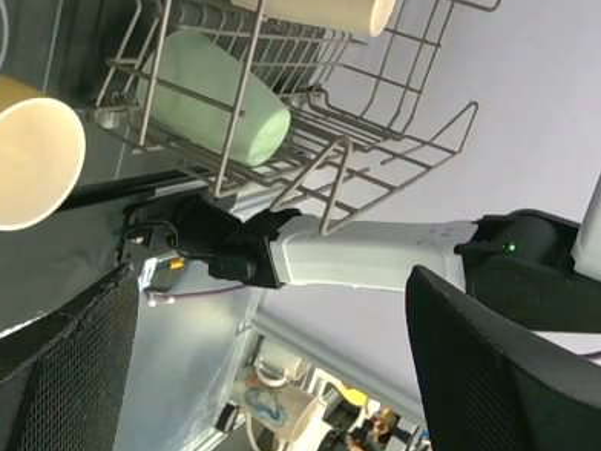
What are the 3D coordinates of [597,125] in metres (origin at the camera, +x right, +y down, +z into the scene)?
(0.360, -0.122, 0.732)

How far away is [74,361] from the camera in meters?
0.10

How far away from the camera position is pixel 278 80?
28.08 inches

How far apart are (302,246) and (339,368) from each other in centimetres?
44.8

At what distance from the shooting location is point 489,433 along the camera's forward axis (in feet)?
0.30

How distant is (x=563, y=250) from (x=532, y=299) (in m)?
0.05

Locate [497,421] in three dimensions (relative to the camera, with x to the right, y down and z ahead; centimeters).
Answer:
(2.8, 2.8, 8.8)

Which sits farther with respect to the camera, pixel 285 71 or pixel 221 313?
pixel 221 313

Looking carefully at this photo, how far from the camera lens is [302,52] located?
0.74 m

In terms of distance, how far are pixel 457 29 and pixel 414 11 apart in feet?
0.20

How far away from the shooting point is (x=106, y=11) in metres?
0.46

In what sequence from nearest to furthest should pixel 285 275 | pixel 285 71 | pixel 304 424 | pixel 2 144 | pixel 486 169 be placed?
pixel 2 144
pixel 285 275
pixel 285 71
pixel 486 169
pixel 304 424

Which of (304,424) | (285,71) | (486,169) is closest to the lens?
(285,71)

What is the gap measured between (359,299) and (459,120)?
1.035 feet

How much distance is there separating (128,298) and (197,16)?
483 millimetres

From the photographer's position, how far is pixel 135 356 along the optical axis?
73.3 cm

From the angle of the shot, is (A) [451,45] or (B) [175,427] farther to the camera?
(B) [175,427]

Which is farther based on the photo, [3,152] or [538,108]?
[538,108]

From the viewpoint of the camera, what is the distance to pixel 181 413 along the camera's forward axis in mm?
935

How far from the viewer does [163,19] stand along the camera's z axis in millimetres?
404

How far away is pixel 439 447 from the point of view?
119 mm

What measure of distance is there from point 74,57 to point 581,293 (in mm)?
416

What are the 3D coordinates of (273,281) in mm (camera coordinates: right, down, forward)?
(-27, 56, 608)
